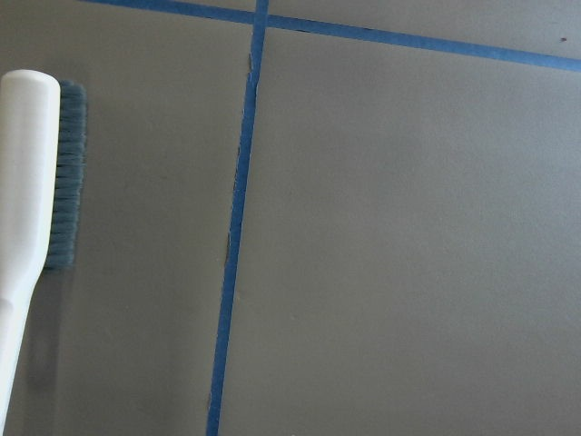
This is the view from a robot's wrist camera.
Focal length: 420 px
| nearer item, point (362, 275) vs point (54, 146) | Point (54, 146) |
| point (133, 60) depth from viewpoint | 34.2 centimetres |
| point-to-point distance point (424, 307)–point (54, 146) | 32.0 centimetres |
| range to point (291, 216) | 35.2 centimetres |
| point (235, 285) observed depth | 35.2 centimetres |
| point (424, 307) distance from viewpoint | 36.1 centimetres |
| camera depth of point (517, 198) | 36.3 centimetres |
